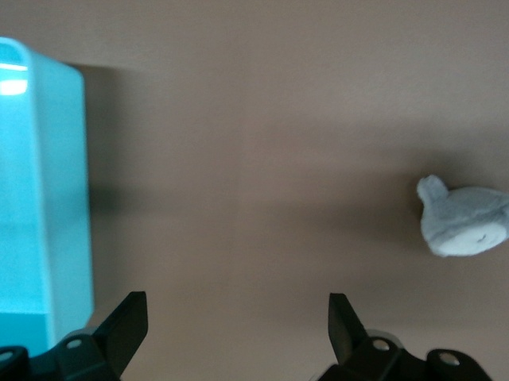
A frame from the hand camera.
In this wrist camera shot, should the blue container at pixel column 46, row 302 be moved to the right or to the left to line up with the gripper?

right

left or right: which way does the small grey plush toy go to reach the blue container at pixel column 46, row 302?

left

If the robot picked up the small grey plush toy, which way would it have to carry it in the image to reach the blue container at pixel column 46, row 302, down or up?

down

